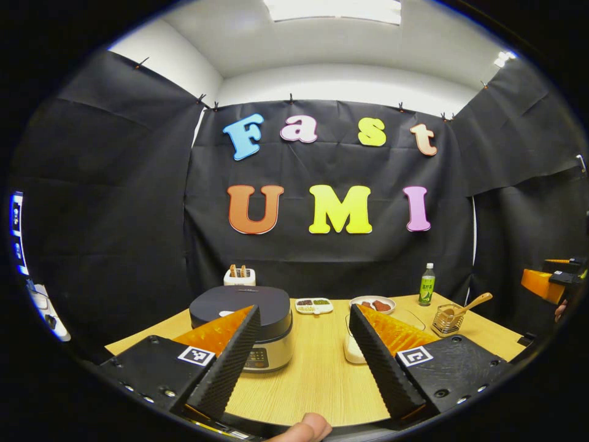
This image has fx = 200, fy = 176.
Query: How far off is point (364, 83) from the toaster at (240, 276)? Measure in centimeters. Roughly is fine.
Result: 172 cm
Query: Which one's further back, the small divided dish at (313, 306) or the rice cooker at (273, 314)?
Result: the small divided dish
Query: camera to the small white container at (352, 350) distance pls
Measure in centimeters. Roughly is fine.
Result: 36 cm
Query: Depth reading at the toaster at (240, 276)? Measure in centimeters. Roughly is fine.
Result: 74 cm
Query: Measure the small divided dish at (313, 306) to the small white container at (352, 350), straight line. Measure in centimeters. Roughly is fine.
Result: 40 cm
